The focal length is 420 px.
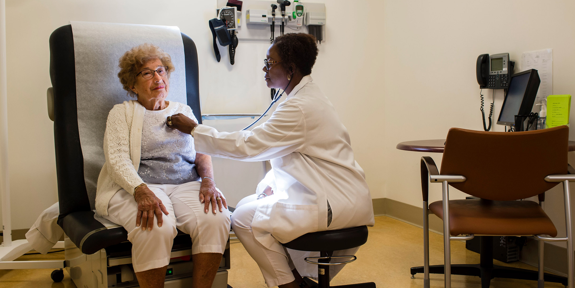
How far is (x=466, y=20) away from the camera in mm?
2709

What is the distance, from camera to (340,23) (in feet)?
11.1

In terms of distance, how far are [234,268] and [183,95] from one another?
1.02 meters

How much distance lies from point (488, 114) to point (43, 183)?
292 cm

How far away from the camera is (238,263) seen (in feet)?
8.20

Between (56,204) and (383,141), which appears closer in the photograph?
(56,204)

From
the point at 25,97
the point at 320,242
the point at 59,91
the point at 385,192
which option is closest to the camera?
the point at 320,242

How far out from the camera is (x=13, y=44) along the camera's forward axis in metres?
2.70

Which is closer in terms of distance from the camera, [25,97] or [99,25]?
[99,25]

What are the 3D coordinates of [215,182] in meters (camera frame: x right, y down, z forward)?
(-0.51, 0.27, 3.00)

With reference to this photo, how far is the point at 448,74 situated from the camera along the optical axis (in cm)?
286

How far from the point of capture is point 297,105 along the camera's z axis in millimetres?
1593

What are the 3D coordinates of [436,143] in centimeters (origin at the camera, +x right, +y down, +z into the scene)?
(73, 0, 201)

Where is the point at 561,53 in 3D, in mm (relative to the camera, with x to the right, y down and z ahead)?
(1434, -470, 2103)

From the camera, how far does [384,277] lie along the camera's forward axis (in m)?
2.23

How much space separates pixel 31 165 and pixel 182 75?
54.8 inches

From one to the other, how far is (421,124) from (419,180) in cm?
42

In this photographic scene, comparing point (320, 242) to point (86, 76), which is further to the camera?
point (86, 76)

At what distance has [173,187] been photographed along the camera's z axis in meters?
1.85

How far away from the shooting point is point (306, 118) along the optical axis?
5.20 ft

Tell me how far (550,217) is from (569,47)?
0.91 meters

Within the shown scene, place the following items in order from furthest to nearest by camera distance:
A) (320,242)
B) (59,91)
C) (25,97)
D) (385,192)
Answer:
(385,192) > (25,97) > (59,91) > (320,242)

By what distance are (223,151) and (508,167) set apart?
1.07 meters
